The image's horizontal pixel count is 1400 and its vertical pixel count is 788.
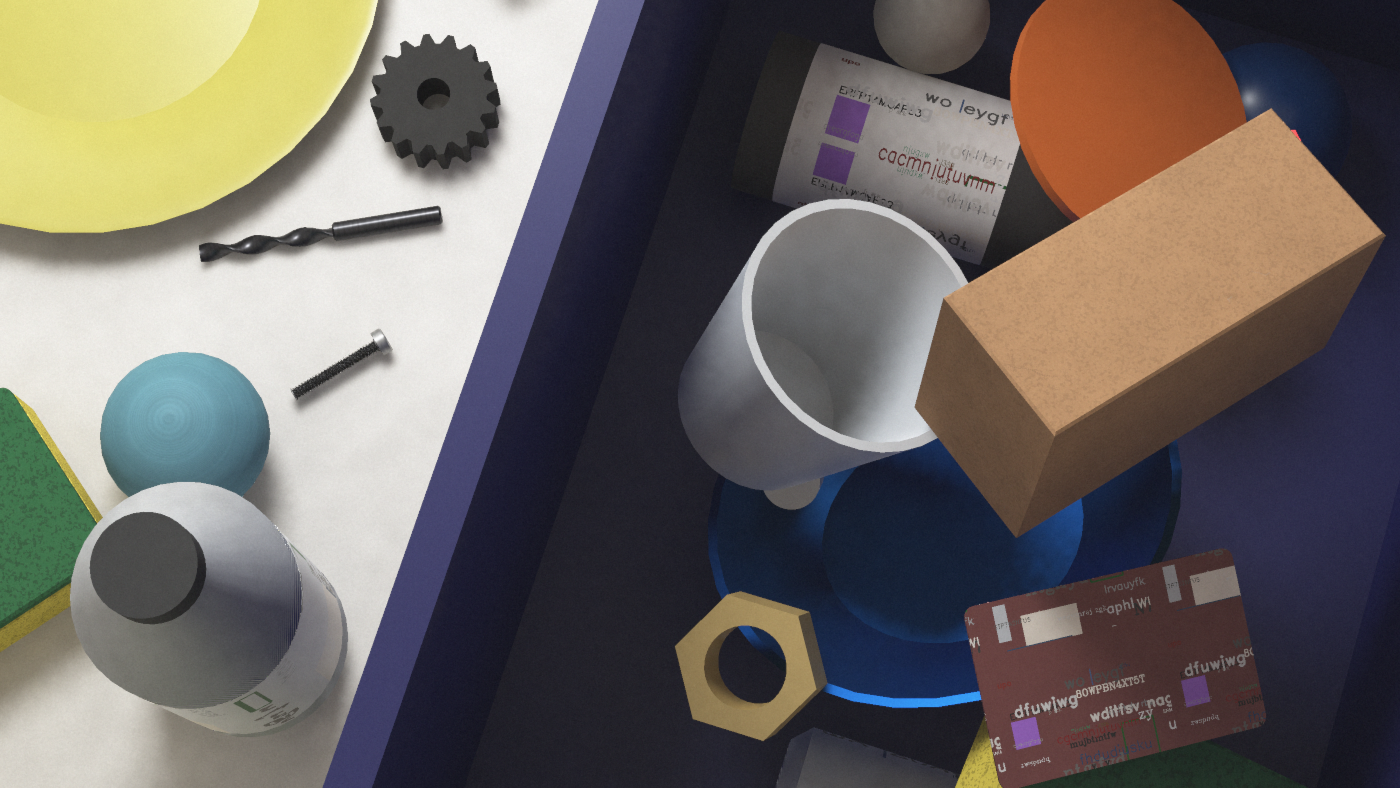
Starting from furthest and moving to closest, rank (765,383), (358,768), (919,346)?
(919,346)
(765,383)
(358,768)

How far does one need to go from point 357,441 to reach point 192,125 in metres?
0.13

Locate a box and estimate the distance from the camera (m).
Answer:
(1143, 320), 0.698 m

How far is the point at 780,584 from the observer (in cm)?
82.2

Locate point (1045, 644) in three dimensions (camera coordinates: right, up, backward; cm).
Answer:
(10.0, -7.3, -75.3)

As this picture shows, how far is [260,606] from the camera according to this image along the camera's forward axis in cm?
76.0

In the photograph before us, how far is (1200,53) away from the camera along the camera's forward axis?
867mm

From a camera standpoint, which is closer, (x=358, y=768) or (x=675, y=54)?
(x=358, y=768)

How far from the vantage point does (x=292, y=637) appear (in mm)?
786

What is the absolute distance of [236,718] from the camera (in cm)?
82.4

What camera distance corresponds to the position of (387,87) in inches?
36.14

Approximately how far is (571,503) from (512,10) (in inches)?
7.24

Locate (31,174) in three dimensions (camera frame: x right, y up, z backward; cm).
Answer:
(-23.7, 7.8, -91.7)

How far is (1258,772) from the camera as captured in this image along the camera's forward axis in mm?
788

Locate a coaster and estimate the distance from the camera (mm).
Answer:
(1115,96), 845 mm

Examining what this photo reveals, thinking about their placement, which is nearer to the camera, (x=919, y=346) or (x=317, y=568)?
(x=919, y=346)

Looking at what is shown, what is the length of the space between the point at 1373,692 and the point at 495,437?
1.062 ft

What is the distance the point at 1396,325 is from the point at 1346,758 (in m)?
0.16

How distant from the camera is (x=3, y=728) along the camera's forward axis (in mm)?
888
